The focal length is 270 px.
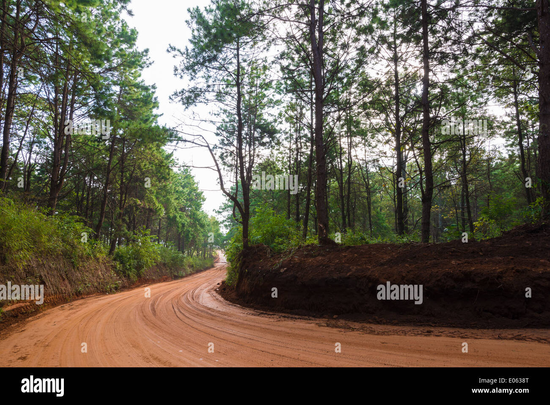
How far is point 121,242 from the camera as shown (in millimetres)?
21672

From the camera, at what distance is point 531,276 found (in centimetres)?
434

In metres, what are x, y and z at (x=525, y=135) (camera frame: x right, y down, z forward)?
(17.46, -4.66, 18.52)

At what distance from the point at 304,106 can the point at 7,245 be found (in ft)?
54.1

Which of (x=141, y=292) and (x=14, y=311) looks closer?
(x=14, y=311)

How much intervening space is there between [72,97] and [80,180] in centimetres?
711

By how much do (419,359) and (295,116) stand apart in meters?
17.5

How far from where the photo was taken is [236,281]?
10.7 meters

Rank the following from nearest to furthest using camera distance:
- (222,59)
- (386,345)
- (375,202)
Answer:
(386,345), (222,59), (375,202)

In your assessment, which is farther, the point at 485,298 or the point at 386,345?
the point at 485,298

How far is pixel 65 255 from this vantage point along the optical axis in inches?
424

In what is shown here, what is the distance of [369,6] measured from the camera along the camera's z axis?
906cm

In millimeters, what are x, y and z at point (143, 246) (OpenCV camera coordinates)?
(-9444, 3153, 19016)

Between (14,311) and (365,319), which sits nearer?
(365,319)

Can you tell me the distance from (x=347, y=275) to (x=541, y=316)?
10.3ft

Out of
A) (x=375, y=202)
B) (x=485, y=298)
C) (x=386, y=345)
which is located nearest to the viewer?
(x=386, y=345)

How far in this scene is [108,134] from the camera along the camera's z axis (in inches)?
654

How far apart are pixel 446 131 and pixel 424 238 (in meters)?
9.25

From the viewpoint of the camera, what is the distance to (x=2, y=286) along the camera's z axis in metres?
6.54

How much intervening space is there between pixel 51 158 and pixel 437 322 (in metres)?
23.3

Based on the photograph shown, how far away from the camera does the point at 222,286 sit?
43.7 ft

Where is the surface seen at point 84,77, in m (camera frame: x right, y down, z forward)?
(-4.87, -3.20, 6.79)

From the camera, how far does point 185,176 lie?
4491 cm
